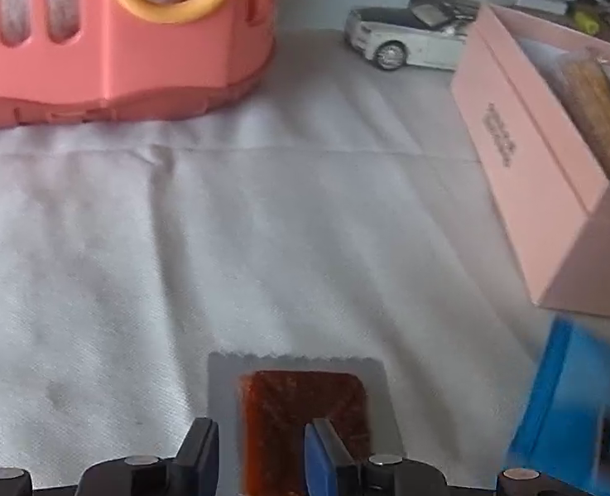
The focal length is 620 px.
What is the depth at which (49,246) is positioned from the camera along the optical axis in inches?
9.01

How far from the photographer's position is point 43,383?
185mm

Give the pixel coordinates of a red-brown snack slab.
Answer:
(303, 441)

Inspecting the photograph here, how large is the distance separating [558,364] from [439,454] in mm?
65

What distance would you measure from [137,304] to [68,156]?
0.315ft

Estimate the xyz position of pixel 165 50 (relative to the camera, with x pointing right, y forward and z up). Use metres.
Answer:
(-0.063, 0.270, 0.091)

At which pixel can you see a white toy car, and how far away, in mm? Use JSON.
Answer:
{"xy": [410, 40], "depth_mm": 409}

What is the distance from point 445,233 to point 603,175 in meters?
0.085

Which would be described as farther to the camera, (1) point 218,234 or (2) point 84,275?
(1) point 218,234

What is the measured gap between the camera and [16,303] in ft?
0.677

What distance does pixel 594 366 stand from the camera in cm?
22.0

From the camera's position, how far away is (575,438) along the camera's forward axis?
19.4 cm

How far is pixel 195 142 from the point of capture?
11.67 inches

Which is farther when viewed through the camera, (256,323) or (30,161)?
(30,161)

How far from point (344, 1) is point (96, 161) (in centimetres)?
130.7

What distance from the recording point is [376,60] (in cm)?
41.6

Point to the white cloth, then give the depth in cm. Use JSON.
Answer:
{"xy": [50, 276], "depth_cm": 21.9}

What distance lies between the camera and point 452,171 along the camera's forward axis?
32.7 centimetres

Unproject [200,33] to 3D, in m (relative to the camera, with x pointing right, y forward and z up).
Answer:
(-0.047, 0.272, 0.099)

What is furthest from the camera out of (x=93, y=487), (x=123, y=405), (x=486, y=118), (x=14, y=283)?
(x=486, y=118)
